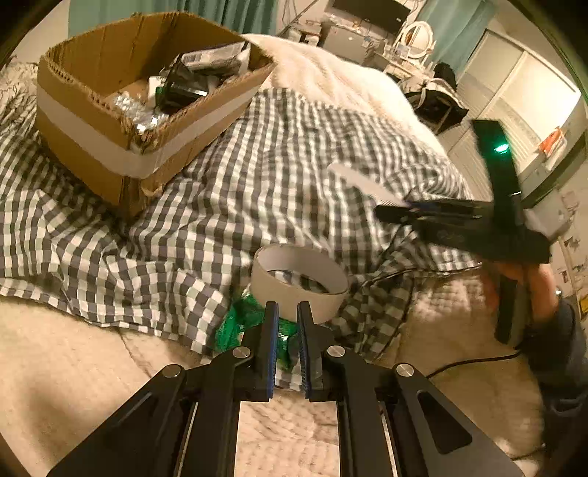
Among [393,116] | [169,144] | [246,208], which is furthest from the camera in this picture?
[393,116]

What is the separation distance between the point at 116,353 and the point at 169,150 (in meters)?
0.182

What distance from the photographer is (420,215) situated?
16.9 cm

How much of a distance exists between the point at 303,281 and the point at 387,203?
126 mm

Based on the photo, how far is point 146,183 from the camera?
0.158m

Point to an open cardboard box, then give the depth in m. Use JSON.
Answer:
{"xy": [110, 146], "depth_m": 0.113}

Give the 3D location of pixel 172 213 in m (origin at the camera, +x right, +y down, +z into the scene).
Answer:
(-0.125, -0.042, 0.226)

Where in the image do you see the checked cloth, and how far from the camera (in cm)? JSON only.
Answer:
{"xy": [257, 176], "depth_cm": 26.6}

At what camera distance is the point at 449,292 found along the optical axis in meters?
0.216

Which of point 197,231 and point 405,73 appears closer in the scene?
point 197,231

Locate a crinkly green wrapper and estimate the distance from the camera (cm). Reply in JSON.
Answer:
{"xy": [239, 323], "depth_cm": 16.8}

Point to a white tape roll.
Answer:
[297, 282]

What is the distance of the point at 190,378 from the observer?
0.065 metres

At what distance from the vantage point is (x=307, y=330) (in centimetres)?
9.2

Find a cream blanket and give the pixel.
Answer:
(92, 367)

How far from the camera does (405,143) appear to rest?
1.092ft

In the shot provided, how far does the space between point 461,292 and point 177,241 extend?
32.1 centimetres

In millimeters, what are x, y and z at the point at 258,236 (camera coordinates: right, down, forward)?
(-27, -15, 229)

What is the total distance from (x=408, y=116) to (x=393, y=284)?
1.993ft

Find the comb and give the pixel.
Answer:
[360, 180]

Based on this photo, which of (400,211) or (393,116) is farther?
(393,116)

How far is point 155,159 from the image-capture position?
14.0 centimetres

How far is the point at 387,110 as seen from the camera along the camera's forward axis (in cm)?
47.4
